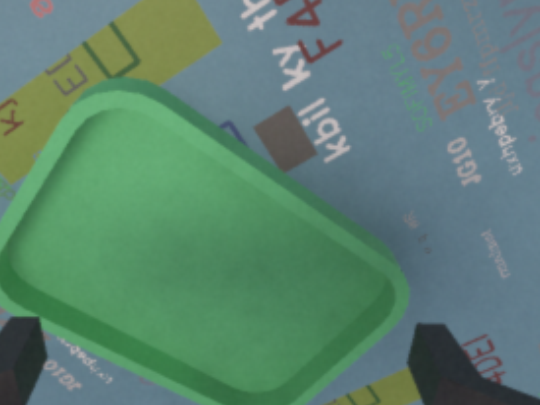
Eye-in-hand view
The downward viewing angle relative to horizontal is 62 degrees.
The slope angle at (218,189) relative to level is 0 degrees.
